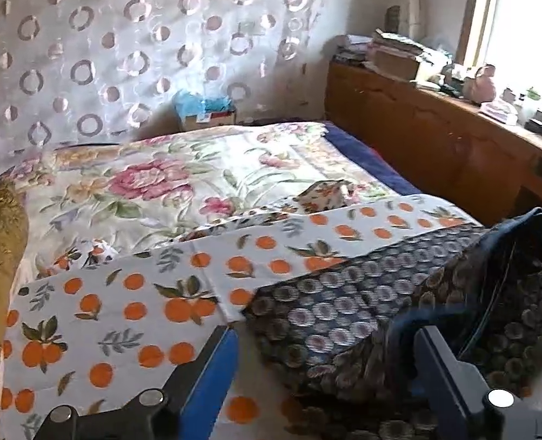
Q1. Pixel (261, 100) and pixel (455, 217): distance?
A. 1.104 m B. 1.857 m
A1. B

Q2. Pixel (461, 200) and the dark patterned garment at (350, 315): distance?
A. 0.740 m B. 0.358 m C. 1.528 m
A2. C

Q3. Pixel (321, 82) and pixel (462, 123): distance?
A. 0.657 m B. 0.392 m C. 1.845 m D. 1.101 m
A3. D

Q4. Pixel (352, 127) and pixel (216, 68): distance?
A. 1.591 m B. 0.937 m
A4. B

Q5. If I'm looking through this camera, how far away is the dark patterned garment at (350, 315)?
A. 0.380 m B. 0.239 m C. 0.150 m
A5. B

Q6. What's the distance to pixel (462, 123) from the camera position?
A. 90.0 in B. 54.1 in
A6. B

